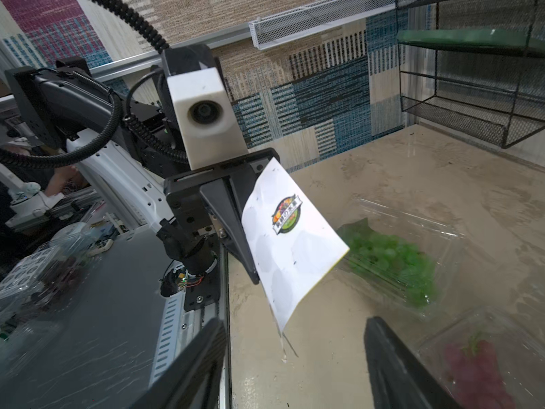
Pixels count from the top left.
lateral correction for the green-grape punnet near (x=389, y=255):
right
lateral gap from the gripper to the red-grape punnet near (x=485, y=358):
right by 21.8 cm
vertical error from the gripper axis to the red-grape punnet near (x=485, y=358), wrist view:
down by 18.0 cm
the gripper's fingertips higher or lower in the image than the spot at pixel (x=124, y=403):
higher
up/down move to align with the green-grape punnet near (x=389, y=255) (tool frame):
down by 15.4 cm
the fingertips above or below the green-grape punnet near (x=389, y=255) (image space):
below
